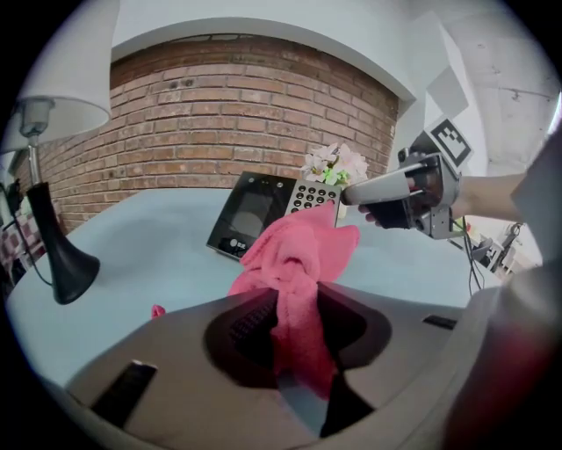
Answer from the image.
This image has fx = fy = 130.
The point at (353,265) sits 200 mm from the camera.
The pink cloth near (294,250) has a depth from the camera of 93 mm.
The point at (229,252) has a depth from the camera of 153 mm.
